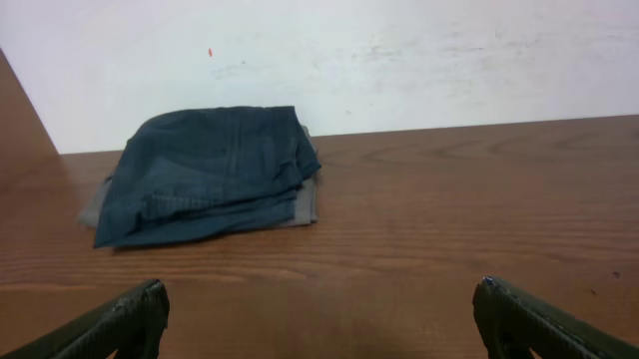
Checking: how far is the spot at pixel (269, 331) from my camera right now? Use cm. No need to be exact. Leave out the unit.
27
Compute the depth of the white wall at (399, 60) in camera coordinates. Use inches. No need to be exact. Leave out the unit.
21
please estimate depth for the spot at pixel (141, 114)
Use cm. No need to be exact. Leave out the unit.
59
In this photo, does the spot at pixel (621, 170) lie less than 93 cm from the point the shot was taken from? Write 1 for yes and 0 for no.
1
